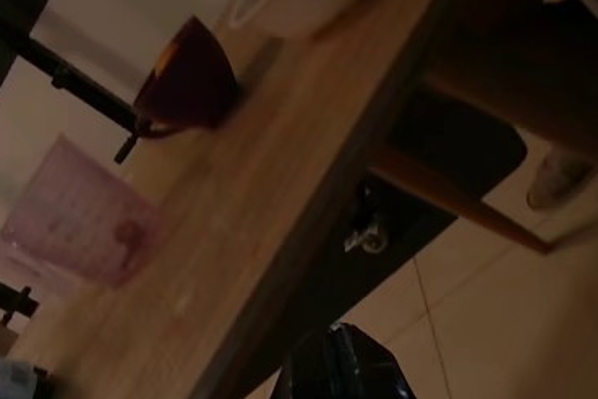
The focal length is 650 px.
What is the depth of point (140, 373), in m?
0.39
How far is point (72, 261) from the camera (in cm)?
49.7
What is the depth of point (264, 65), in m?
0.50
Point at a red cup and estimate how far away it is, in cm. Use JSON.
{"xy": [188, 67], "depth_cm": 47.1}
